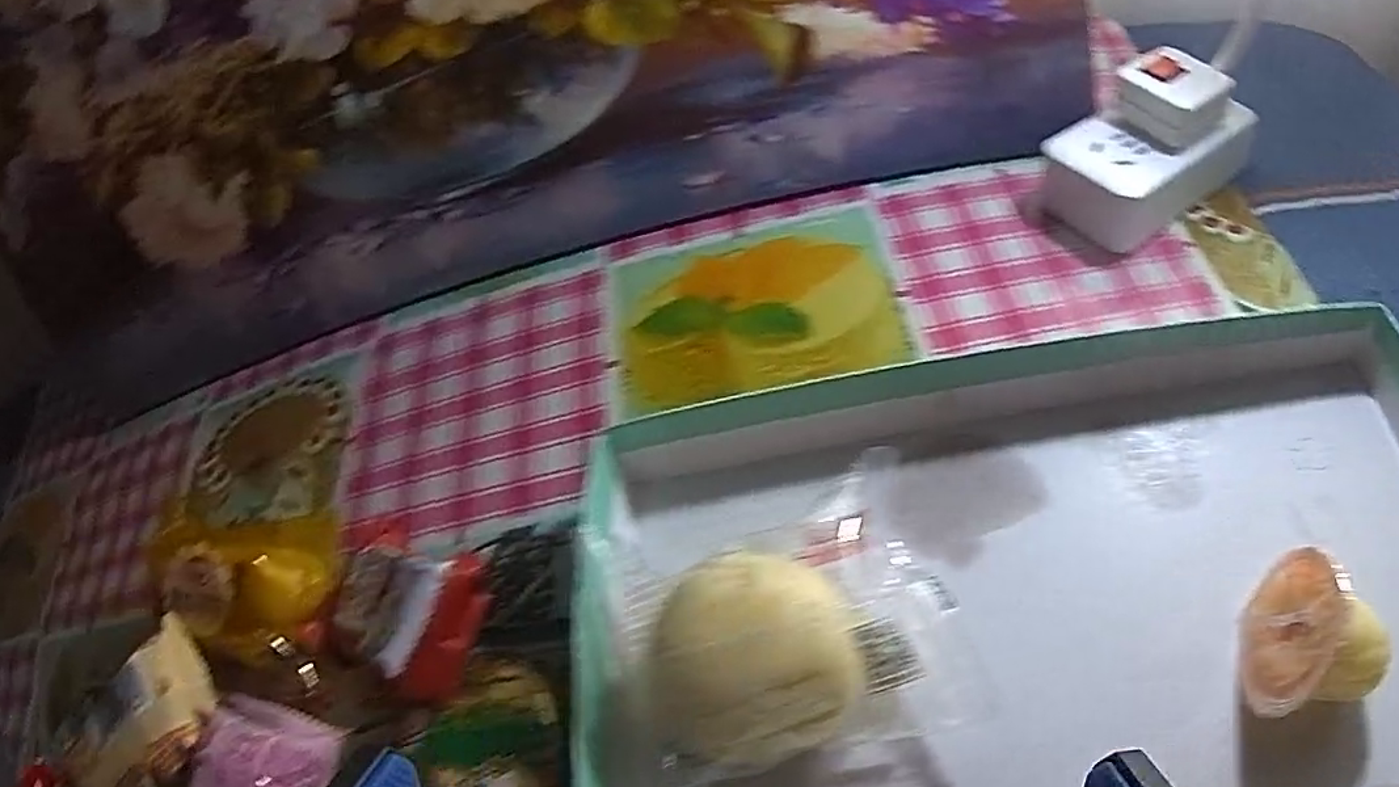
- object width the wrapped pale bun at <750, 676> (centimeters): 6.1
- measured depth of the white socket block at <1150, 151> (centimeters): 27.3
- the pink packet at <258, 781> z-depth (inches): 7.6
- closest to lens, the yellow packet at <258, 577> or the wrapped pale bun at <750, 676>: wrapped pale bun
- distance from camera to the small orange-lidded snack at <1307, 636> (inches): 6.7
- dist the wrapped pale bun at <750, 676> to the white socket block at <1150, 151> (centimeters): 26.0
